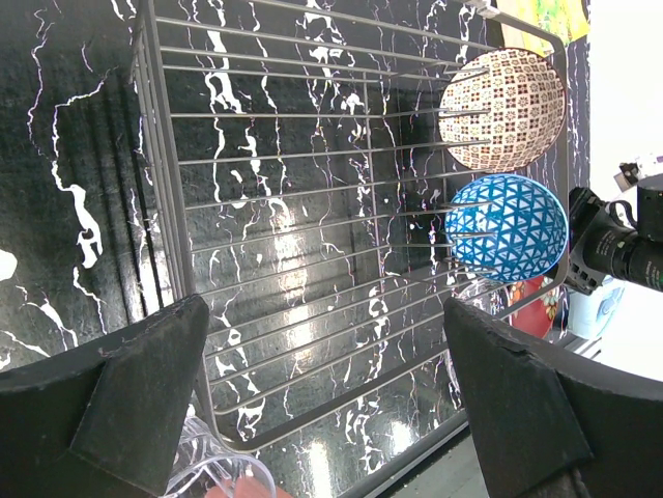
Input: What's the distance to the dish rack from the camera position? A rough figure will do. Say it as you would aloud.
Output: forty-two centimetres
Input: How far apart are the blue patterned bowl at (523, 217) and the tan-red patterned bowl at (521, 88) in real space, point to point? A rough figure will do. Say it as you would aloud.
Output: twelve centimetres
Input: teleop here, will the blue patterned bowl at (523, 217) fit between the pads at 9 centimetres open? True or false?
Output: false
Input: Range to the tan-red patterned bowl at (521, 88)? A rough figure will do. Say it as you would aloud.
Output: thirty-eight centimetres
